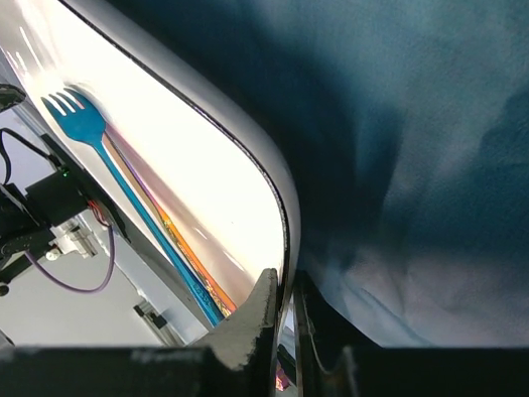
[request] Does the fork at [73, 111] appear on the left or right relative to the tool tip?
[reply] left
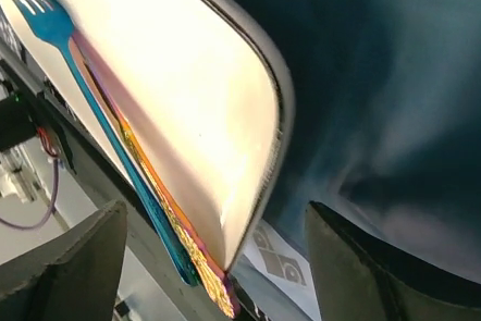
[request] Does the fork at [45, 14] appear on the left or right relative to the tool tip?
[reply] left
